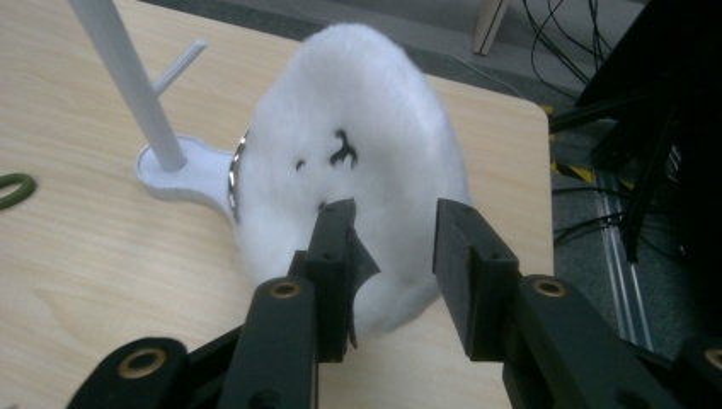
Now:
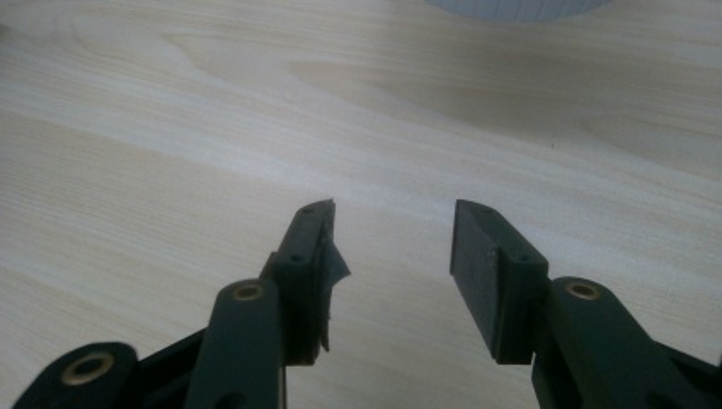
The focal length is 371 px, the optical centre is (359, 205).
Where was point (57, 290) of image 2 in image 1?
out of view
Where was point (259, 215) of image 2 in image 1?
out of view
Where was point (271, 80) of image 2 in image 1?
hidden
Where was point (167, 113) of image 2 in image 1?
[26, 377]
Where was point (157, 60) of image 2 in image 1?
[31, 319]
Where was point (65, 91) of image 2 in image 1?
out of view
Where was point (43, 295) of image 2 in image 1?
out of view
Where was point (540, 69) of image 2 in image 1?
[345, 358]
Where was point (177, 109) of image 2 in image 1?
[38, 374]
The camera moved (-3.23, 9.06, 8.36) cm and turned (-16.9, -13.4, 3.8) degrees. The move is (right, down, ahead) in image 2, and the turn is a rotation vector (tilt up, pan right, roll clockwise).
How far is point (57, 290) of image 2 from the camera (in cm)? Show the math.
Match in image 1: out of view, so can't triangulate
Estimated depth: about 18.3 cm
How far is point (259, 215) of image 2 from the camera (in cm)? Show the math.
Match in image 1: out of view, so can't triangulate
Estimated depth: about 17.8 cm
